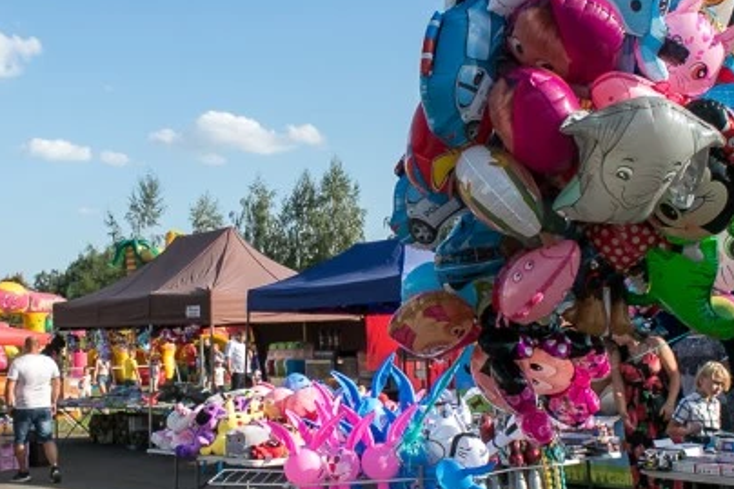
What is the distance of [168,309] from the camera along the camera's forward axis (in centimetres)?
1377

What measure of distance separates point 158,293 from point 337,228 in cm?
2977

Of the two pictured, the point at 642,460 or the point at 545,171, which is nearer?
the point at 545,171

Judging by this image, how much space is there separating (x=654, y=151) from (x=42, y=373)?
9109 mm

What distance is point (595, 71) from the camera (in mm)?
3424

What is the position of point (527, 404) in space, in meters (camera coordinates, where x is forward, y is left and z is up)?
(4.41, -0.74, -0.74)

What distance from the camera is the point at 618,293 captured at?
3902 millimetres

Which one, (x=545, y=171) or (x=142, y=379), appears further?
(x=142, y=379)

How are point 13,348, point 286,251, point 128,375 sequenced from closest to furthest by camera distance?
point 13,348 < point 128,375 < point 286,251

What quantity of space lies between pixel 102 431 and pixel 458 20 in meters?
13.8

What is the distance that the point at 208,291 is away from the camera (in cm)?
1347

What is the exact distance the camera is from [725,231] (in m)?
3.58

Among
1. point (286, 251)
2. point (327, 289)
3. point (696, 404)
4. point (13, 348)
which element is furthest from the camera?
point (286, 251)

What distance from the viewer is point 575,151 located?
329 centimetres

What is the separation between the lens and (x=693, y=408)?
7.04 m

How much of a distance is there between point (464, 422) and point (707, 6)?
2.21m

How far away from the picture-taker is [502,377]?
4.18 m

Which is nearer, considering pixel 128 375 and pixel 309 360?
pixel 309 360

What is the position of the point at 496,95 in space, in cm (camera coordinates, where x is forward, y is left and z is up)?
(350, -47, 54)

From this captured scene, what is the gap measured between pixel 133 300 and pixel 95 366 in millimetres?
13207

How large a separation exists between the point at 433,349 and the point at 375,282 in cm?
663

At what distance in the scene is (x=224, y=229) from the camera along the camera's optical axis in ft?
51.7

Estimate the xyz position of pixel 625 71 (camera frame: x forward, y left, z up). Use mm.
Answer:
(3440, -920, 612)
